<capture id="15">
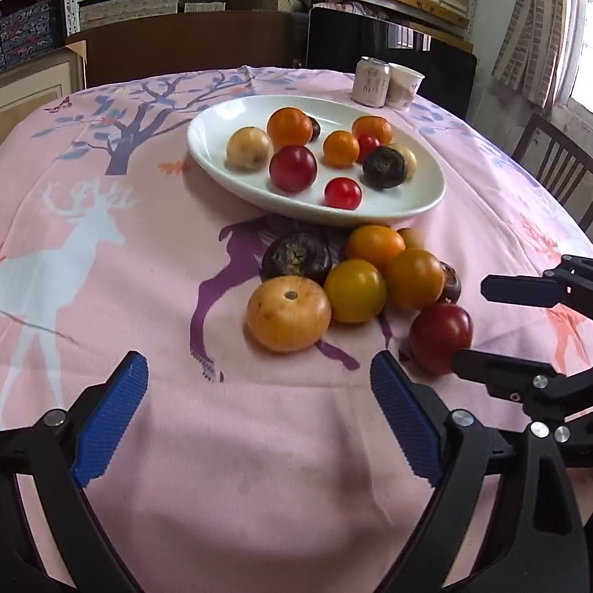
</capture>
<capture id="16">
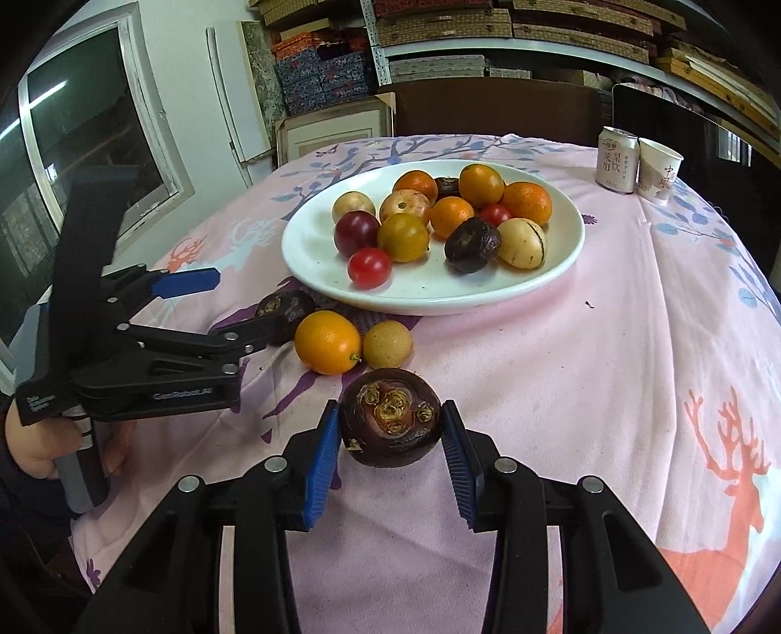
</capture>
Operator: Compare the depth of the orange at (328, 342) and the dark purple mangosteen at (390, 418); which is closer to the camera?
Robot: dark purple mangosteen
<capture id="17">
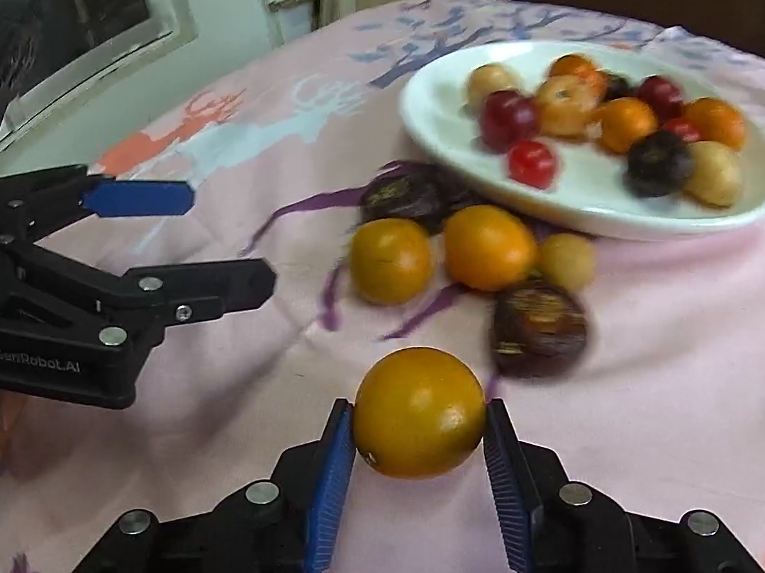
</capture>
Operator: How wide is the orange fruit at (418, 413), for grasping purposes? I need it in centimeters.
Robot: 3.5
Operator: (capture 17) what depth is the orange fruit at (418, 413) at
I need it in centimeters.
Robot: 10.7
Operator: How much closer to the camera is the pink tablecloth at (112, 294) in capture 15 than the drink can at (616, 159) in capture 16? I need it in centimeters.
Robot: 9.2
